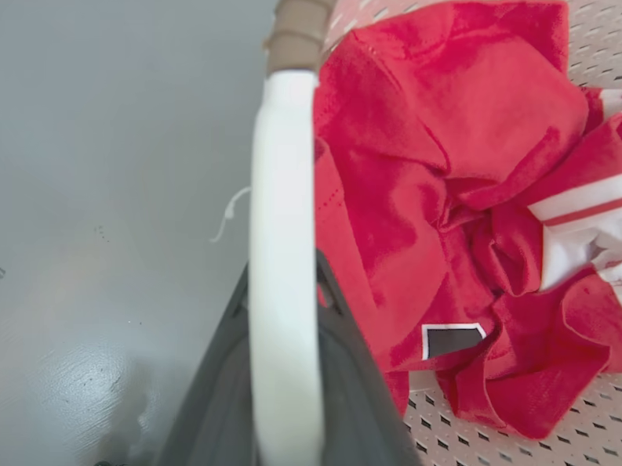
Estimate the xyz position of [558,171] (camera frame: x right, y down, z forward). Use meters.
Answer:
(0.099, -0.025, 0.162)

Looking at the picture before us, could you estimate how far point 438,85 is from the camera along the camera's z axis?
12.8 cm

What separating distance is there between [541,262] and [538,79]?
7.9 centimetres

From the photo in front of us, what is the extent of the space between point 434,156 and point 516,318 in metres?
0.111

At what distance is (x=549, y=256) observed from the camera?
178 mm

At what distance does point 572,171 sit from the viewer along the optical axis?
6.38 inches

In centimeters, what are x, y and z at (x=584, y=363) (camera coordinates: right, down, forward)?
(13.4, 6.4, 19.5)

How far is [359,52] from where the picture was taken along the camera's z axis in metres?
0.123

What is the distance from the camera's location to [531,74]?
0.480 feet

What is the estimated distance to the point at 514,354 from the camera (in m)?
0.197

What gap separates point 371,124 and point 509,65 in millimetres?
59

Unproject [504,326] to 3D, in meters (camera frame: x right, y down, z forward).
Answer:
(0.094, 0.045, 0.193)

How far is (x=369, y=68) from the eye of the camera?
123mm

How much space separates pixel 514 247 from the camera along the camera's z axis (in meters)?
0.176

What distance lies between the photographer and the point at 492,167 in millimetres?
139
